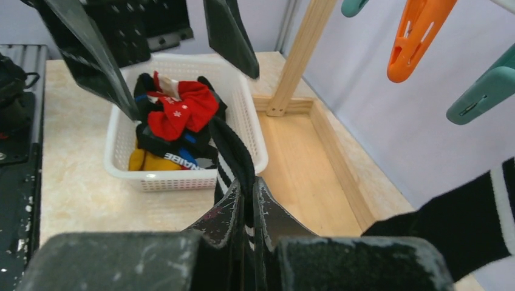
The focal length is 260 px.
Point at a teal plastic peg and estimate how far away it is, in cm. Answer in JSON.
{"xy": [492, 88], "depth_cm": 13.6}
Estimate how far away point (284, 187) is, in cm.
55.6
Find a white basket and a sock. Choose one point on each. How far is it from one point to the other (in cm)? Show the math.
White basket: pixel (181, 66), depth ≈ 62.5 cm
Sock: pixel (464, 221), depth ≈ 20.0 cm
Offset across the image ≈ 42.3 cm
Depth offset = 62.5 − 20.0 = 42.5 cm
Distance = √(offset across the image² + depth offset²) = √(42.3² + 42.5²) = 60.0 cm
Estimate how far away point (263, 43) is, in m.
0.97
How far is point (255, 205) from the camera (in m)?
0.10
